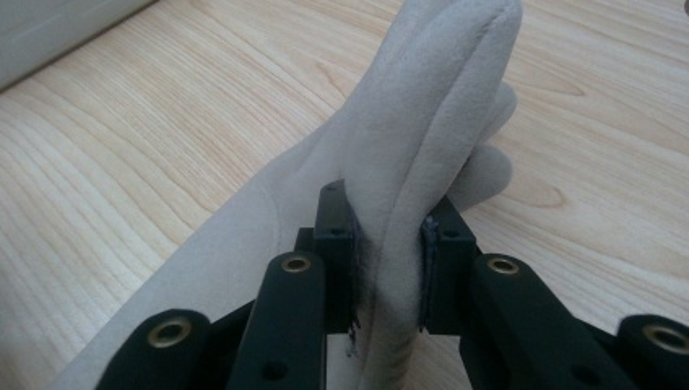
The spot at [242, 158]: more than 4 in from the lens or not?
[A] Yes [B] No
A
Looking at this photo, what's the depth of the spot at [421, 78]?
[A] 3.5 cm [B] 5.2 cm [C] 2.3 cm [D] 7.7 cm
D
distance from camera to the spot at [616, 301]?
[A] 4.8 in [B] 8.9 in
A
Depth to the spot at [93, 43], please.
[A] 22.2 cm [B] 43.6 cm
A
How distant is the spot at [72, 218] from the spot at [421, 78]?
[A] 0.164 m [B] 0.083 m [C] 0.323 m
A
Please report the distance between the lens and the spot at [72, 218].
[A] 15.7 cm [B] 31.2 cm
A
